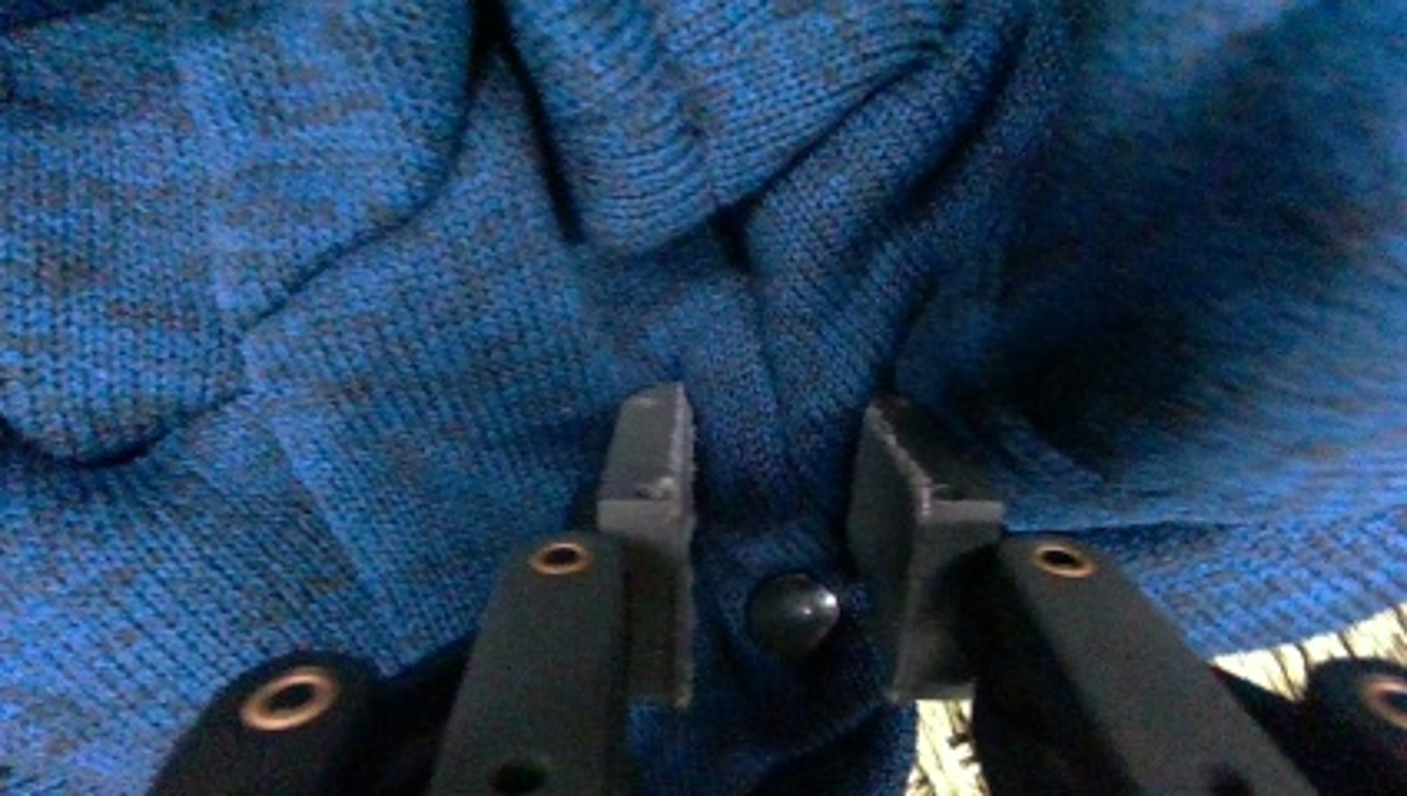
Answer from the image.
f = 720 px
The physical width of the dark button comes out to 0.5 inches.
The distance from the camera to the dark button is 4.0 inches.
The photo places the blue knit at a depth of 3.6 inches.
